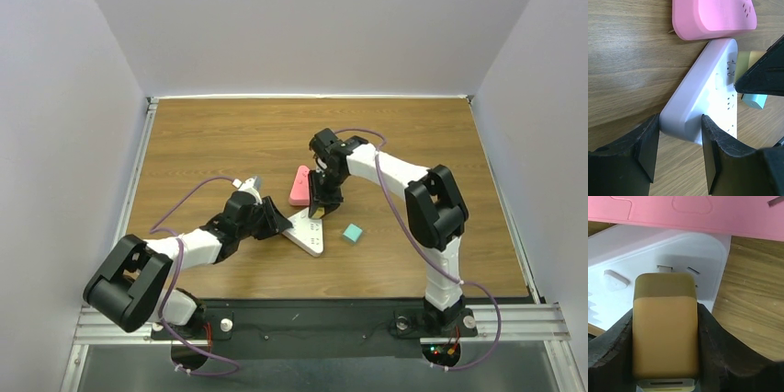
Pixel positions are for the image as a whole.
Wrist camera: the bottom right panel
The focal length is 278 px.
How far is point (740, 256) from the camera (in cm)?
15.5
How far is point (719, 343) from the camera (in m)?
0.090
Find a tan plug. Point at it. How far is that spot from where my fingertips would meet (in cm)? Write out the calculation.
Where the fingertips would meet: pixel (668, 310), depth ≈ 14.9 cm
Tan plug: pixel (665, 328), depth ≈ 10.8 cm
Ahead = object depth - fingertip depth = 10.8 - 14.9 = -4.1 cm
Right of the fingertips ≈ 0.0 cm
Down from the fingertips ≈ 0.2 cm
Distance = √(ahead² + right² + down²) = √((-4.1)² + 0.0² + 0.2²) = 4.1 cm
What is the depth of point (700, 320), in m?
0.116
